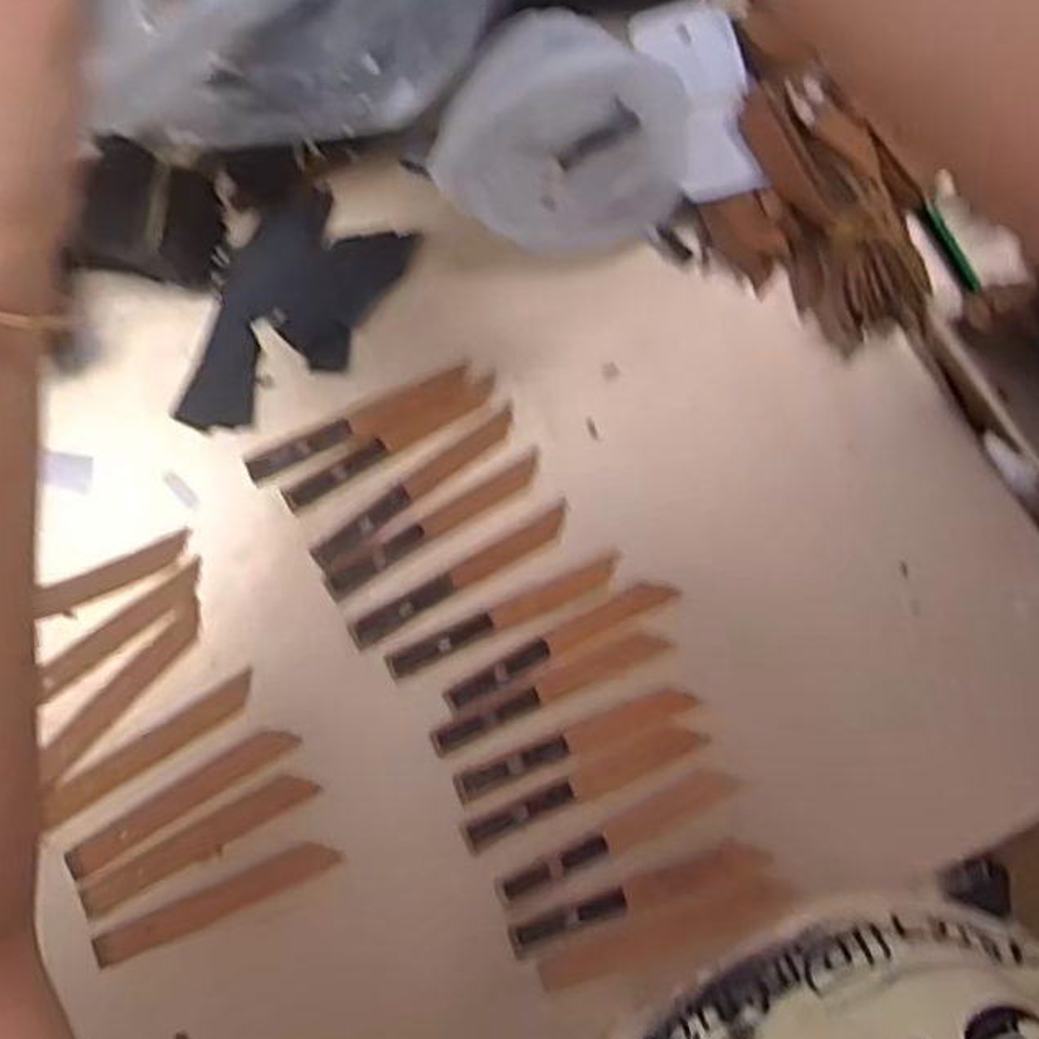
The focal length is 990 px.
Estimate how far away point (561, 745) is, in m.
0.484
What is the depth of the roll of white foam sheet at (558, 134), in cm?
50.3
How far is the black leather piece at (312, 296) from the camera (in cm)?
52.9
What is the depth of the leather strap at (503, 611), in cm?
49.9
